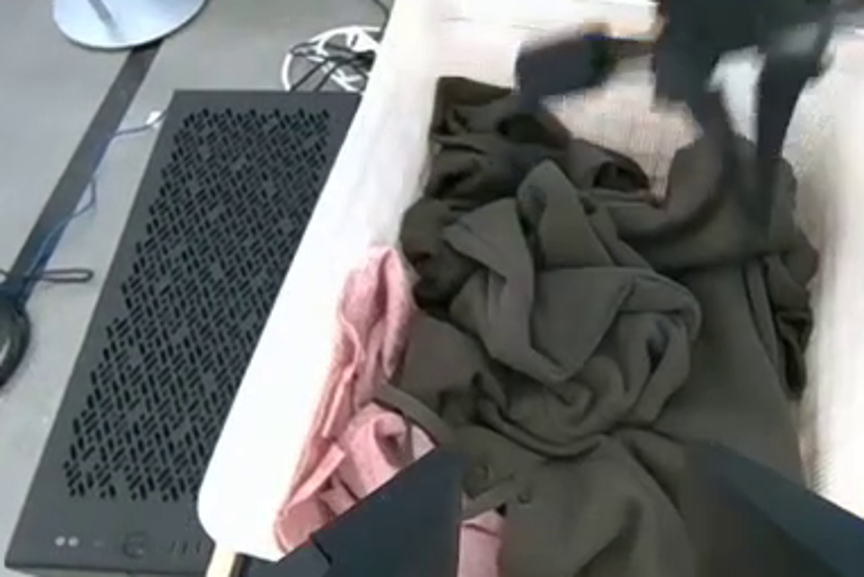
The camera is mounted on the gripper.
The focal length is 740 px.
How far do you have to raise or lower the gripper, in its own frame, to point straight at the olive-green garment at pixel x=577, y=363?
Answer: Down by 0.093 m.
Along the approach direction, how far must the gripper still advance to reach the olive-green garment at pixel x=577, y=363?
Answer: Approximately 0.285 m.
